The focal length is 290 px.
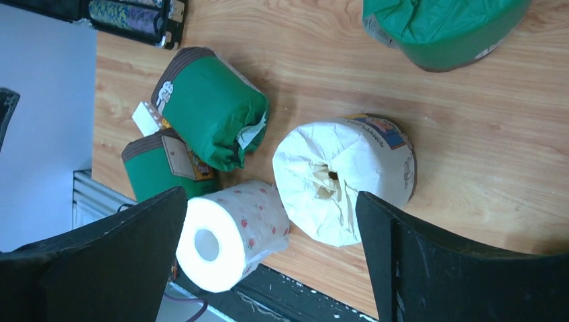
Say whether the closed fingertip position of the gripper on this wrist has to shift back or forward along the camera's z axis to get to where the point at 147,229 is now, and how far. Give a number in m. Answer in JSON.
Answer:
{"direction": "back", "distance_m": 0.043}

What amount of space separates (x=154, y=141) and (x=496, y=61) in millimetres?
403

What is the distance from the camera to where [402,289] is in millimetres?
89

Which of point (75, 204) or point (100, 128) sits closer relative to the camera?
point (100, 128)

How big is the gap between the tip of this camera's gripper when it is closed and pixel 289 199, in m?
0.13

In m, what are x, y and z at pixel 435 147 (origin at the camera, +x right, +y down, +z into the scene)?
(0.168, -0.012, 0.313)

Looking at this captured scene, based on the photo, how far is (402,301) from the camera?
90 millimetres

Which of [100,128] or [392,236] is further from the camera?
[100,128]

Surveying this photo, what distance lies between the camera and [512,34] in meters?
0.27

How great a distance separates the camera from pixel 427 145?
317 mm

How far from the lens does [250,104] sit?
0.34m

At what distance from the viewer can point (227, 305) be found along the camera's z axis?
0.48m

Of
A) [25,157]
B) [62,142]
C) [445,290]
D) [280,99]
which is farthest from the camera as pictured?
[62,142]

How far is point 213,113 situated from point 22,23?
0.48 m

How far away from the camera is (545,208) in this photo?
274 mm

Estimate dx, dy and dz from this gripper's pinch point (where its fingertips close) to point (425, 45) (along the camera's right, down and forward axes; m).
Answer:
(0.113, -0.103, 0.062)

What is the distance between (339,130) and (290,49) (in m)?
0.19

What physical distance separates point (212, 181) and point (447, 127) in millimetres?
312

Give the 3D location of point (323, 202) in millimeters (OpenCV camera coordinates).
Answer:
(37, 39, 259)

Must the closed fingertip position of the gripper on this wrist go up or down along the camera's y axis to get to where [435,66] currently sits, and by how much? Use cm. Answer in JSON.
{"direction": "up", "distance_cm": 10.6}

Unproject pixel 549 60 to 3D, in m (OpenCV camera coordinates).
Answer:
(0.246, -0.090, 0.262)

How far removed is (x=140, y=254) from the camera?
3.99 inches

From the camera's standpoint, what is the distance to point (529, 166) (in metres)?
0.28

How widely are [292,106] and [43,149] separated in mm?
560

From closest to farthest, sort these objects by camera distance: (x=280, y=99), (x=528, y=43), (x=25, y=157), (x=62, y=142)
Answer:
(x=528, y=43) → (x=280, y=99) → (x=25, y=157) → (x=62, y=142)

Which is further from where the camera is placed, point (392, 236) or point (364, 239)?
point (364, 239)

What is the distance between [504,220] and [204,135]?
0.33 metres
